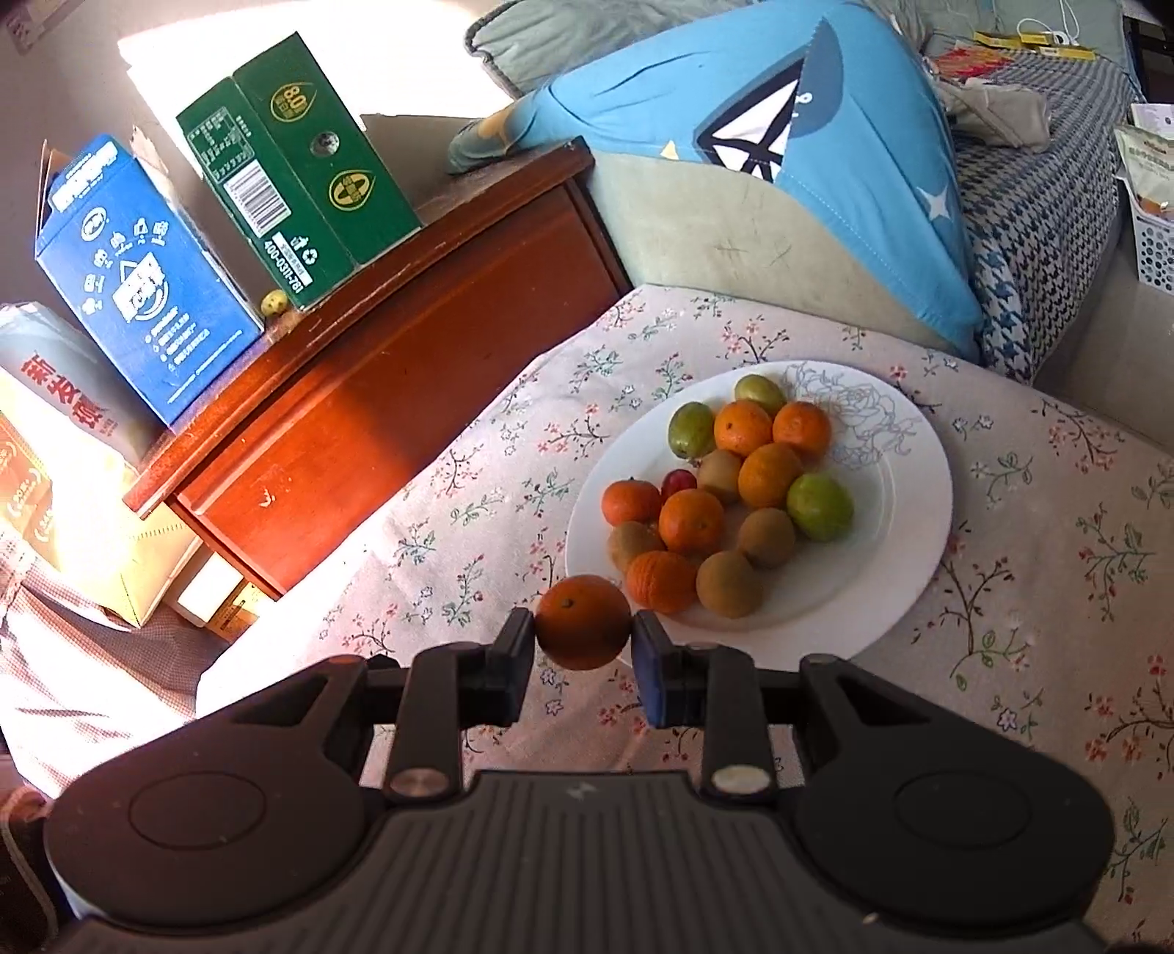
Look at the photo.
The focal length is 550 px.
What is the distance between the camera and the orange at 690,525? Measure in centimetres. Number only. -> 25.2
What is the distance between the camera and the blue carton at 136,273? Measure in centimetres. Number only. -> 33.6
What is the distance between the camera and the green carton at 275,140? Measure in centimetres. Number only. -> 28.1
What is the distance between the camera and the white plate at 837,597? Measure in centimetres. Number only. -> 21.3
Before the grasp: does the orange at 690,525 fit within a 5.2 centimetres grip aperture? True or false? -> True.
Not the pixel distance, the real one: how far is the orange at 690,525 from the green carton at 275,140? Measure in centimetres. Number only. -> 37.5
